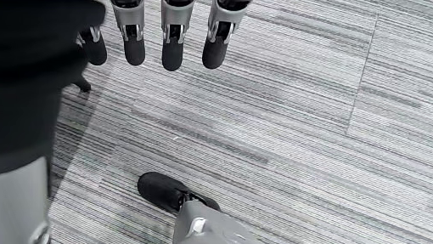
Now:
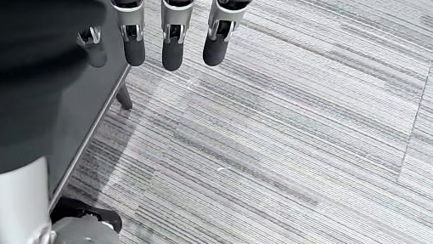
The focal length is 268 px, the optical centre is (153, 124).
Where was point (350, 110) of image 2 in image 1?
[296, 70]
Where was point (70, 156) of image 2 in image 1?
hidden
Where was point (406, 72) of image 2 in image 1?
[351, 28]
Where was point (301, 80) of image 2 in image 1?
[249, 47]
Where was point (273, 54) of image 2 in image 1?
hidden
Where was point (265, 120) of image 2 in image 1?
[216, 88]
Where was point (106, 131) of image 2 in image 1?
[68, 113]
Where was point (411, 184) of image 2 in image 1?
[360, 135]
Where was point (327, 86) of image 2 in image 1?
[273, 50]
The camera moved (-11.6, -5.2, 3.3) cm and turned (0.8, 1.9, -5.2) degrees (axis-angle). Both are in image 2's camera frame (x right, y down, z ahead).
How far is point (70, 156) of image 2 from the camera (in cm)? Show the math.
In image 1: hidden, so can't triangulate
Estimated depth: about 34.7 cm
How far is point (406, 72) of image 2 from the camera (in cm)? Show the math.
In image 1: (351, 28)
Lens distortion: small
Corrected for the turn = (351, 28) rotated by (-0.8, -1.9, 5.2) degrees = (344, 52)
Disparity in x = 344 - 406 = -62 px
Pixels from centre = 344 - 153 = 191 px
Depth = (focal length * move right - pixels from centre * move ahead) / disparity = (268 * (-11.6) - 191 * 3.3) / (-62) = (-3108.8 - 630.3) / (-62) = -3739.1 / (-62) = 60.3 cm
